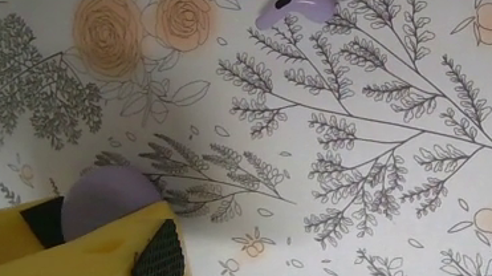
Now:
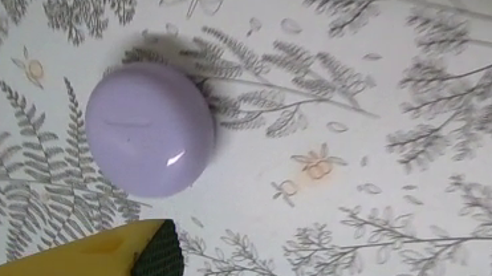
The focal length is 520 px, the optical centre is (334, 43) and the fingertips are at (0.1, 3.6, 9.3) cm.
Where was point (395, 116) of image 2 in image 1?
[308, 202]
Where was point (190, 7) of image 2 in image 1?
[143, 117]
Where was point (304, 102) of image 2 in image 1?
[237, 193]
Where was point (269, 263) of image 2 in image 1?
out of view
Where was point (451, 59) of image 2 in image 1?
[345, 153]
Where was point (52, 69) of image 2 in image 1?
[40, 171]
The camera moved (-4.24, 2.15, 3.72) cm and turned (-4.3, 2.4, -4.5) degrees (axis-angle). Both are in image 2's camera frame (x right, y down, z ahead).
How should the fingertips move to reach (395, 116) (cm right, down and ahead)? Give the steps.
Match in image 1: (308, 202)
Lens distortion: small
Without the rotation = (308, 202) rotated by (4.3, -2.4, 4.5) degrees = (276, 157)
Shift in x = 276 - 395 = -119 px
Pixels from centre = 276 - 334 = -58 px
Depth = (focal length * move right - pixels from centre * move ahead) / shift = (520 * (-4.24) - (-58) * 3.72) / (-119) = (-2204.8 - (-215.76)) / (-119) = -1989.04 / (-119) = 16.7 cm
Right of the camera = (x - centre x) * depth / focal length = (395 - 334) * 16.7 / 520 = 2.0 cm
Down from the camera = (y - centre y) * depth / focal length = (116 - 43) * 16.7 / 520 = 2.3 cm
From the fingertips = (right, down, depth) - fingertips = (2.0, 2.3, 16.7) - (0.1, 3.6, 9.3) = (1.9, -1.3, 7.4) cm
Is that point where the fingertips would close? no
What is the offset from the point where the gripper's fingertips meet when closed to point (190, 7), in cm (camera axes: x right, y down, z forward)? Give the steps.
Match in image 1: (143, 117)
Lens distortion: small
Without the rotation = (143, 117) rotated by (4.3, -2.4, 4.5) degrees = (116, 62)
Shift in x = 116 - 190 = -74 px
Pixels from centre = 116 - 334 = -218 px
Depth = (focal length * move right - pixels from centre * move ahead) / shift = (520 * (-4.24) - (-218) * 3.72) / (-74) = (-2204.8 - (-810.96)) / (-74) = -1393.84 / (-74) = 18.8 cm
Right of the camera = (x - centre x) * depth / focal length = (190 - 334) * 18.8 / 520 = -5.2 cm
Down from the camera = (y - centre y) * depth / focal length = (7 - 43) * 18.8 / 520 = -1.3 cm
From the fingertips = (right, down, depth) - fingertips = (-5.2, -1.3, 18.8) - (0.1, 3.6, 9.3) = (-5.3, -4.9, 9.5) cm
Is that point where the fingertips would close? no
